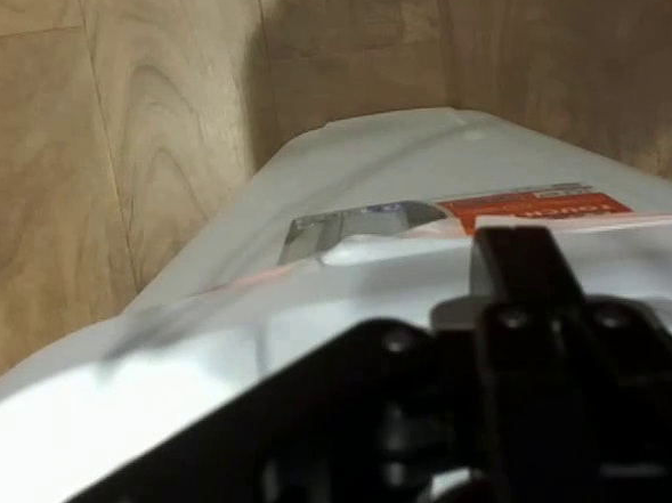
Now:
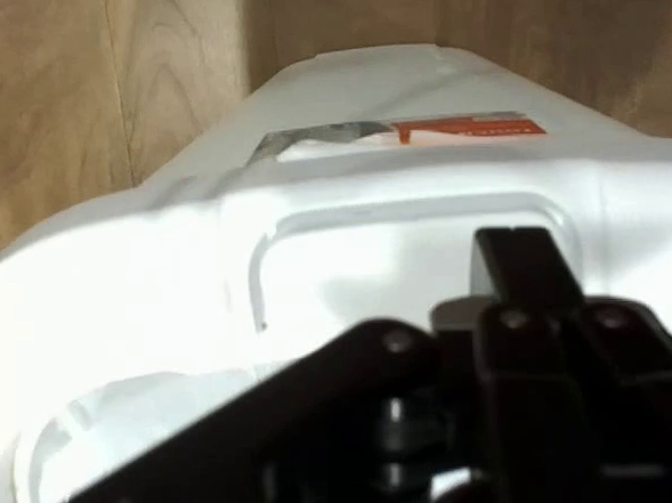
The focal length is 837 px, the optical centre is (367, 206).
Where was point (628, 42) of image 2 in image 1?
[648, 96]
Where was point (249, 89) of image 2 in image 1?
[254, 167]
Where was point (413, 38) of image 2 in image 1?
[423, 104]
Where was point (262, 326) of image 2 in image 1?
out of view
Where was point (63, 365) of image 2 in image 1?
out of view
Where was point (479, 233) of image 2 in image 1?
moved
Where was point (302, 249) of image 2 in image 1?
hidden
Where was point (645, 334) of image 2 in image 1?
on the gripper
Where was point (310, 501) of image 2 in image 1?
on the gripper
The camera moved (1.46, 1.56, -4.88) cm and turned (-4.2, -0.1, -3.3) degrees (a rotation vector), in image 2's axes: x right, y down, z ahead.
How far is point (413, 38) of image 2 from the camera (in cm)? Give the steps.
Match in image 1: (423, 104)
Lens distortion: small
Corrected for the turn = (423, 104) rotated by (4.2, 0.1, 3.3) degrees = (433, 45)
Disparity in x = 433 - 413 = 20 px
Pixels from centre = 433 - 367 = 66 px
Depth = (focal length * move right - pixels from centre * move ahead) / disparity = (837 * 1.46 - 66 * (-4.88)) / 20 = (1222.02 - (-322.08)) / 20 = 1544.1 / 20 = 77.2 cm
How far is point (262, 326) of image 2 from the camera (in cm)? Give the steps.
Match in image 1: out of view, so can't triangulate
Depth by eye ~ 22.5 cm
